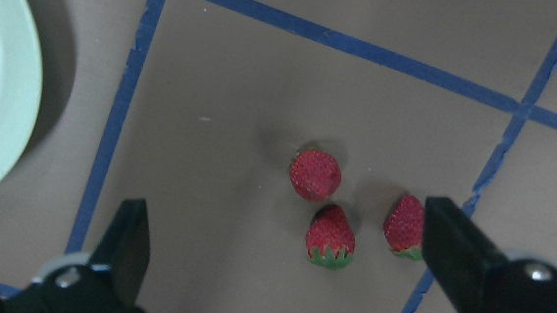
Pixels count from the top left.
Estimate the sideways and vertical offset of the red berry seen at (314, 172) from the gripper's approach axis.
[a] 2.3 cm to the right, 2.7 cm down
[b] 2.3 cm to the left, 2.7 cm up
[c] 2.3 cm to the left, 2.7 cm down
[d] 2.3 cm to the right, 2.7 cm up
a
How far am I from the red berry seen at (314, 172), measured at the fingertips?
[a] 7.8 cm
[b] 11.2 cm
b
